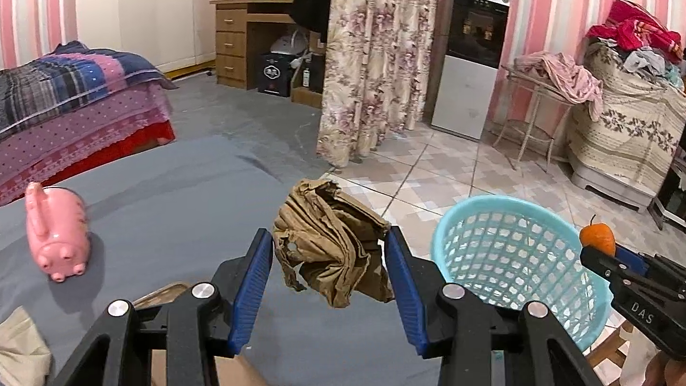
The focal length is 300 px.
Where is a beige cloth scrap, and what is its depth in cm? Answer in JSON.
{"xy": [328, 233], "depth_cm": 11.2}
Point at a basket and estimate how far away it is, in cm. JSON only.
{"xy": [509, 250], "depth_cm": 37.7}
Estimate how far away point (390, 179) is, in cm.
129.7
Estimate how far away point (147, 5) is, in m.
1.949
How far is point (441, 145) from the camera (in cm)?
165.3
